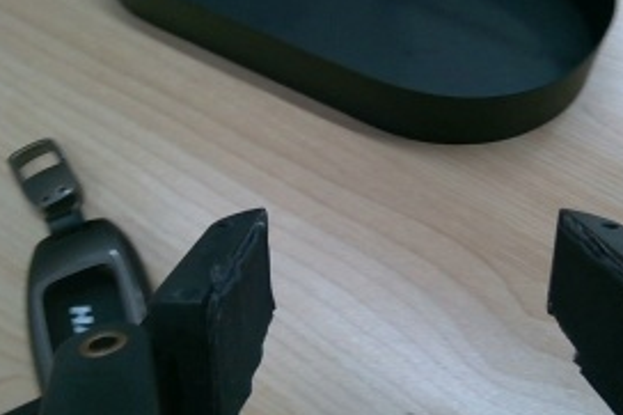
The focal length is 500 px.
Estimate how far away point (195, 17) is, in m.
0.243
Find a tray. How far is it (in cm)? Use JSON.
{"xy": [438, 37], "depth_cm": 26.0}
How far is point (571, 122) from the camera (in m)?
0.231
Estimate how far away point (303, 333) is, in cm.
18.0
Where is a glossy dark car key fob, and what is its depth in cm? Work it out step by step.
Pixel: (88, 276)
Endpoints: (31, 263), (133, 251)
Size in the image = sqrt((133 - 31)**2 + (263 - 251)**2) = 103 px
Actual size ~ 3.6 cm
Depth = focal length * actual size / size in the image = 500 * 3.6 / 103 = 17.5 cm
